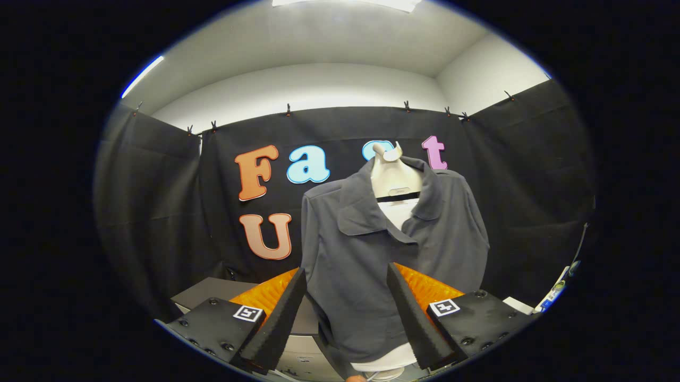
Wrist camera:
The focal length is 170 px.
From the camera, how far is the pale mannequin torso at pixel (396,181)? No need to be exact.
~36 cm.
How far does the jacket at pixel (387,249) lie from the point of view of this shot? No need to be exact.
~33 cm.
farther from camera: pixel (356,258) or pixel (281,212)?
Pixel (281,212).
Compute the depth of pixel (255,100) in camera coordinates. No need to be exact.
~122 cm.
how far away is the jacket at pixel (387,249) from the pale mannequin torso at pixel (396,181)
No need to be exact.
~17 cm.
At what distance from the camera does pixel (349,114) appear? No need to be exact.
~108 cm.
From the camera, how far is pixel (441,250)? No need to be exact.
~33 cm.
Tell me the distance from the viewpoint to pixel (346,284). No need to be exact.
~31 cm.
